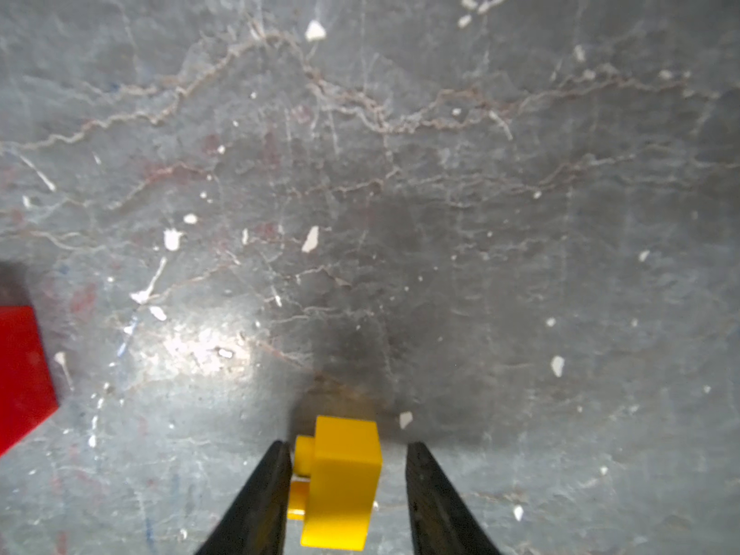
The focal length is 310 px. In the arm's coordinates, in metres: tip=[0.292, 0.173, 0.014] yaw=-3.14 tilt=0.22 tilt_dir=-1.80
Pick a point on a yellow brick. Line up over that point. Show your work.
Yellow brick: pixel (343, 485)
Where the gripper would land: (355, 455)
Error right in the picture ≈ -0.004 m
Error up in the picture ≈ 0.001 m
Picture right, in the arm's axes = (cos(yaw), sin(yaw)) = (cos(-3.14), sin(-3.14)) = (-1.000, -0.002)
Picture up, in the arm's axes = (-sin(yaw), cos(yaw)) = (0.002, -1.000)
Move = error right × picture right + error up × picture up = -0.004 × (-1.000, -0.002) + 0.001 × (0.002, -1.000) = (0.004, -0.001) m
Goal = tip + move = (0.292, 0.173) + (0.004, -0.001) = (0.296, 0.172) m
Distance to move = √(0.004² + (-0.001)²) = 0.004 m
Lined up before the move (within 0.02 m)? 0.004 < 0.02, so yes
